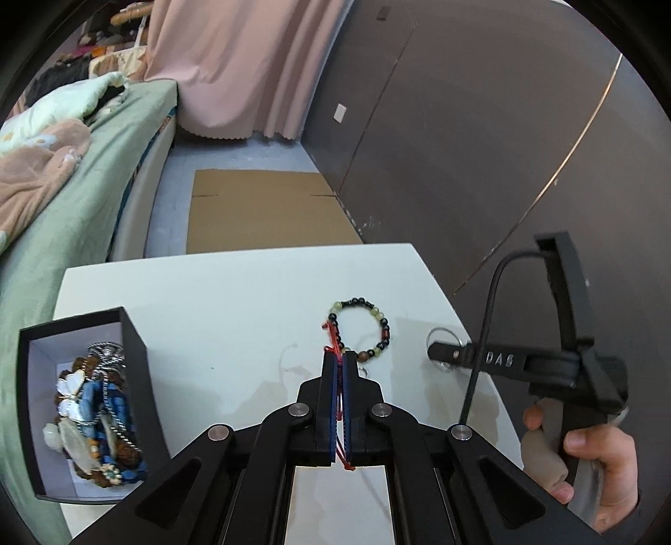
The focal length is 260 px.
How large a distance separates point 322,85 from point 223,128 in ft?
2.086

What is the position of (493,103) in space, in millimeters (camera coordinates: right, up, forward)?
(407, 491, 443)

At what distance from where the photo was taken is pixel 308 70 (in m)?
1.037

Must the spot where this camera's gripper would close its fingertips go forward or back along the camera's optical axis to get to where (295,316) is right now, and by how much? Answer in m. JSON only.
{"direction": "forward", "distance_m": 0.098}

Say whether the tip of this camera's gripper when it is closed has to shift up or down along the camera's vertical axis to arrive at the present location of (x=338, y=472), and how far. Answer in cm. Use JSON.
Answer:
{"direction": "down", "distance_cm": 9.9}

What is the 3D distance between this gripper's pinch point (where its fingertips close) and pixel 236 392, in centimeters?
9.4

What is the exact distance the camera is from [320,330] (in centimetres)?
22.8

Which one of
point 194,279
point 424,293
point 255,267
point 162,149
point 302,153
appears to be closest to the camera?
point 194,279

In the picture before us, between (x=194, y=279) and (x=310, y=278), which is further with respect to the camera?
(x=310, y=278)

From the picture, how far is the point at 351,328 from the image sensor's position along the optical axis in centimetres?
24.0

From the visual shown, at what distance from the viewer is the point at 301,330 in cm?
22.2

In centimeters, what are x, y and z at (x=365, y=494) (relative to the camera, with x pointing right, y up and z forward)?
(2.1, -15.3, 15.1)

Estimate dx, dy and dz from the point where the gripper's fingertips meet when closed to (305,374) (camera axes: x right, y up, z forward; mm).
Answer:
(-26, -32, 69)

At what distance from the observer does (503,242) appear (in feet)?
1.733

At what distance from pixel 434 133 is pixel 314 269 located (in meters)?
0.677

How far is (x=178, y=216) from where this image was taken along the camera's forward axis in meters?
0.826

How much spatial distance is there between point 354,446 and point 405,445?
15mm

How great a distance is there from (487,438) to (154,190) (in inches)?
42.50

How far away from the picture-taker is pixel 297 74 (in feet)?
3.435

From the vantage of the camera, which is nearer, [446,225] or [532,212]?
[532,212]

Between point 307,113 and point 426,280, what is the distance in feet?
5.084

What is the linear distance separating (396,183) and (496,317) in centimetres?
55.2

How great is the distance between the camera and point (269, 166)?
4.018 feet

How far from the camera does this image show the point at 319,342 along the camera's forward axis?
8.71 inches

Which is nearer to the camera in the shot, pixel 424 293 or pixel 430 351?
pixel 430 351

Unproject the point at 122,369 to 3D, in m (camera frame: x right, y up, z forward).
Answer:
(-0.150, -0.054, 0.127)

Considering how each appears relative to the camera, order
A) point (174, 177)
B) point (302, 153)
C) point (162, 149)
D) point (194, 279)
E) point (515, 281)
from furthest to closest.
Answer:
1. point (302, 153)
2. point (174, 177)
3. point (162, 149)
4. point (515, 281)
5. point (194, 279)
